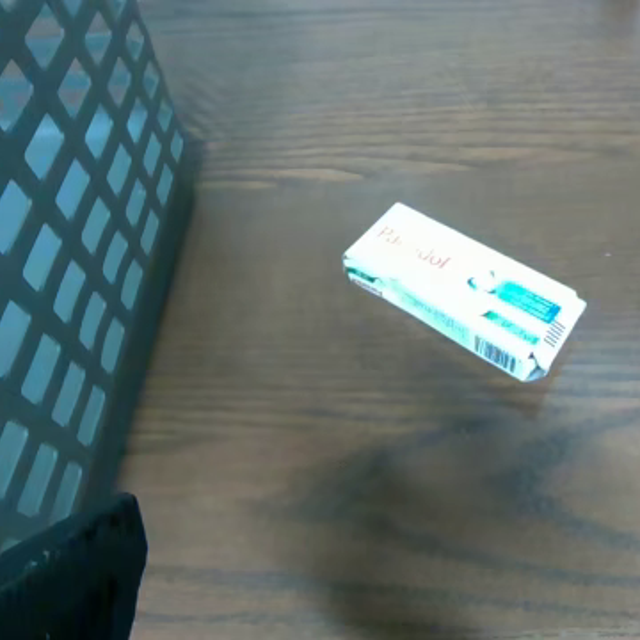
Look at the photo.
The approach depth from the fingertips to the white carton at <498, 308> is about 20.3 centimeters.
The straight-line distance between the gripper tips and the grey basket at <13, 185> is 19.5 centimeters.
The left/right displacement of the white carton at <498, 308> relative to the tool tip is 4.7 centimeters to the right.
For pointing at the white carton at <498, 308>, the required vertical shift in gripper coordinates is down.
